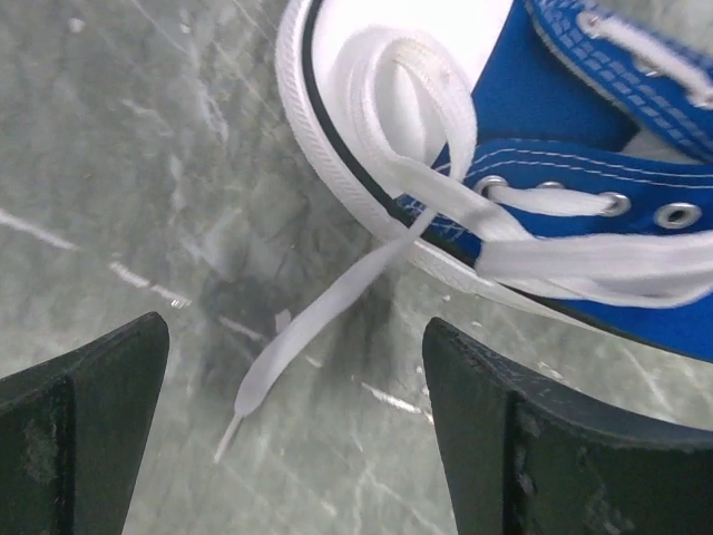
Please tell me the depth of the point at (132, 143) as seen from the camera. Approximately 158 millimeters
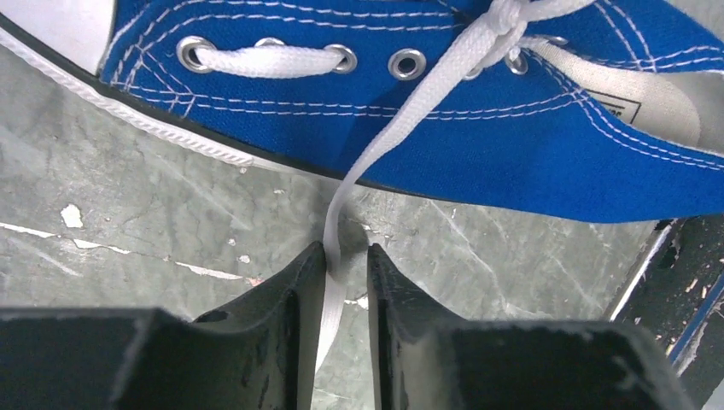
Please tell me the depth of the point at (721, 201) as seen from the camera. Approximately 121 millimeters
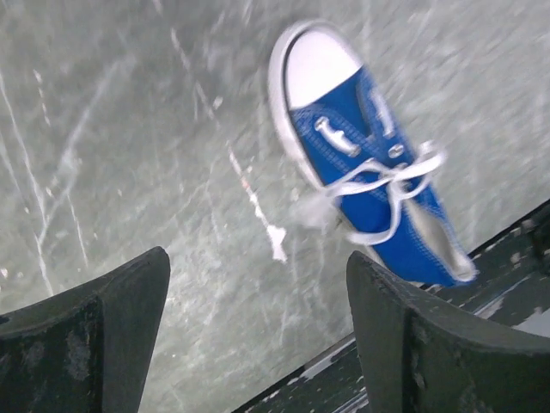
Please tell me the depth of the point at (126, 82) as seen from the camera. Approximately 279 millimeters
